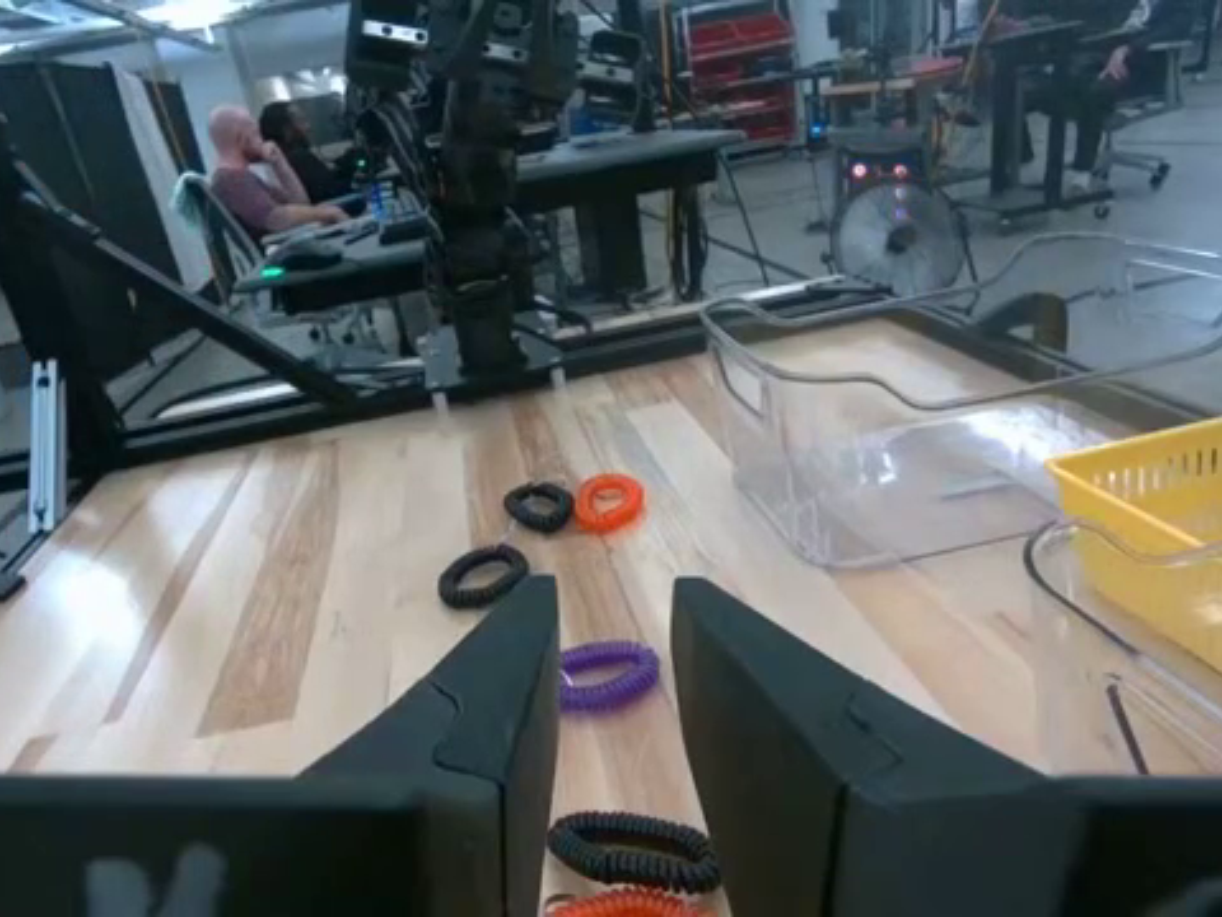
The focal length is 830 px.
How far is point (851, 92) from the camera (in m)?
3.842
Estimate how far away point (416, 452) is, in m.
0.653
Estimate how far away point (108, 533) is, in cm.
60.5
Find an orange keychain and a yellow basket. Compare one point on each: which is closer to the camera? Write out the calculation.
Orange keychain: pixel (612, 485), depth: about 51.7 cm
Yellow basket: pixel (1192, 485), depth: about 36.7 cm
Depths: 36.7 < 51.7
Answer: yellow basket
